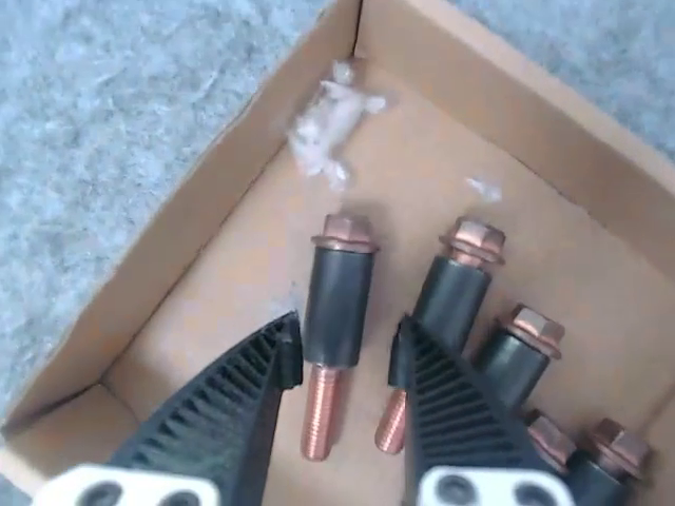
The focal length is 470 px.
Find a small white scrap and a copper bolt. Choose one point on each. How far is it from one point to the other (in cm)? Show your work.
Small white scrap: at (331, 116), depth ≈ 14.2 cm
Copper bolt: at (390, 434), depth ≈ 14.1 cm
Gap across the image ≈ 9.6 cm
Depth gap = 14.2 - 14.1 = 0.1 cm
Distance = √(gap across the image² + depth gap²) = √(9.6² + 0.1²) = 9.6 cm
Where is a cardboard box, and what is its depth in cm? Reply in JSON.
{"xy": [584, 213], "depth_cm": 14.9}
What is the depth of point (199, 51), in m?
0.158
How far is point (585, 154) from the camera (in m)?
0.123
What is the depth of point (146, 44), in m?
0.159
